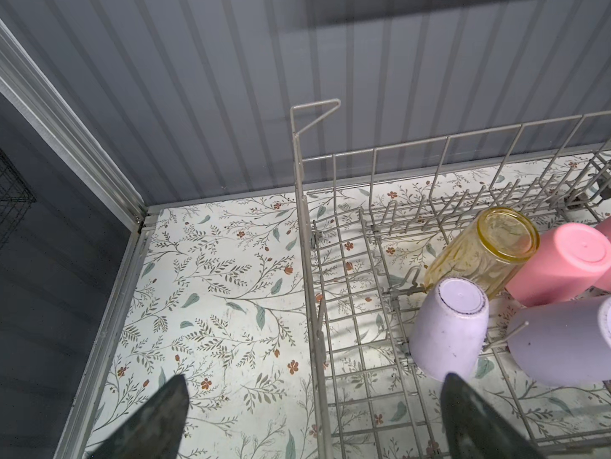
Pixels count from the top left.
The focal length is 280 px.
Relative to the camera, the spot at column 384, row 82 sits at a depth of 48.4 centimeters.
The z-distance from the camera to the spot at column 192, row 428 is 38.6 centimeters.
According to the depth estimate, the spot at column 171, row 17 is 40.0 centimeters from the camera.
